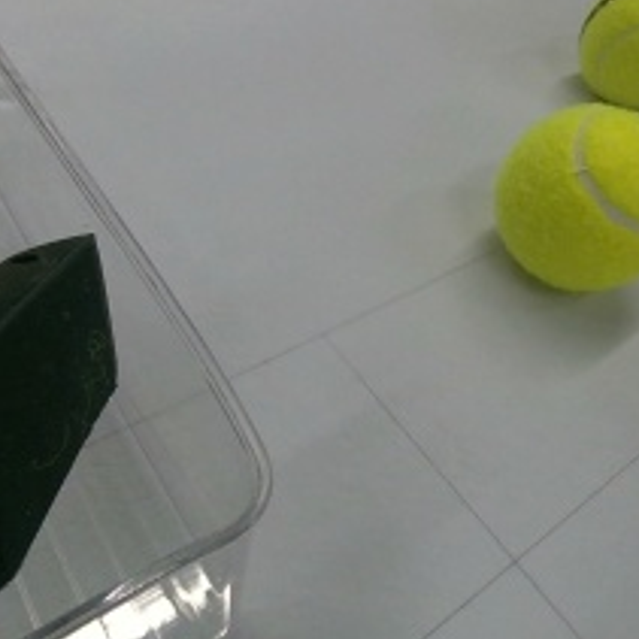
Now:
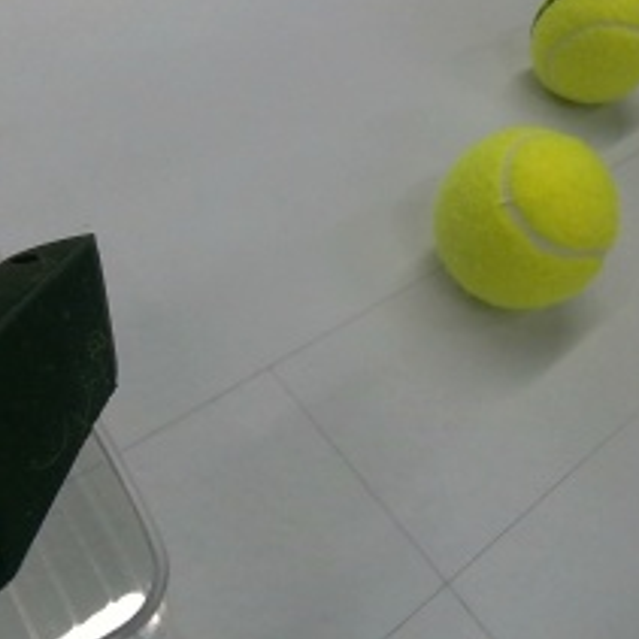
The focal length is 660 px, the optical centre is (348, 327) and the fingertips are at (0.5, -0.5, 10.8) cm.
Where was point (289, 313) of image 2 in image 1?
[343, 283]
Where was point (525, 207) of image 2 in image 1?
[600, 177]
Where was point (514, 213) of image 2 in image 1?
[589, 182]
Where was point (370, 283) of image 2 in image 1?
[425, 260]
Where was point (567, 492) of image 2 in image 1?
[636, 475]
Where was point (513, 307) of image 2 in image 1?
[574, 288]
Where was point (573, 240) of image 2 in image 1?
out of view
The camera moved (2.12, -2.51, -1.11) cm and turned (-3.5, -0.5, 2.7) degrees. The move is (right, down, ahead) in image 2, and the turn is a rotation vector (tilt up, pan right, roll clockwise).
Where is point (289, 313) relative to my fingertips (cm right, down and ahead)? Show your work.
Match in image 1: (343, 283)
Lens distortion: small
Corrected for the turn = (343, 283) rotated by (3.5, 0.5, -2.7) degrees = (346, 242)
Shift in y = 242 - 313 = -71 px
Pixels from centre = 242 - 327 = -85 px
Depth = (focal length * move down - pixels from centre * move ahead) / shift = (660 * (-2.51) - (-85) * (-1.11)) / (-71) = (-1656.6 - 94.35) / (-71) = -1750.95 / (-71) = 24.7 cm
Right of the camera = (x - centre x) * depth / focal length = (289 - 348) * 24.7 / 660 = -2.2 cm
Down from the camera = (y - centre y) * depth / focal length = (313 - 327) * 24.7 / 660 = -0.5 cm
Offset = (right, down, depth) - fingertips = (-2.2, -0.5, 24.7) - (0.5, -0.5, 10.8) = (-2.7, 0.0, 13.9) cm
Between the fingers? no
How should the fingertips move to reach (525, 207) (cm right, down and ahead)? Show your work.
Match in image 1: (600, 177)
Lens distortion: small
Corrected for the turn = (600, 177) rotated by (3.5, 0.5, -2.7) degrees = (602, 121)
Shift in y = 121 - 207 = -86 px
Pixels from centre = 121 - 327 = -206 px
Depth = (focal length * move down - pixels from centre * move ahead) / shift = (660 * (-2.51) - (-206) * (-1.11)) / (-86) = (-1656.6 - 228.66) / (-86) = -1885.26 / (-86) = 21.9 cm
Right of the camera = (x - centre x) * depth / focal length = (525 - 348) * 21.9 / 660 = 5.9 cm
Down from the camera = (y - centre y) * depth / focal length = (207 - 327) * 21.9 / 660 = -4.0 cm
Offset = (right, down, depth) - fingertips = (5.9, -4.0, 21.9) - (0.5, -0.5, 10.8) = (5.4, -3.5, 11.1) cm
Between the fingers? no
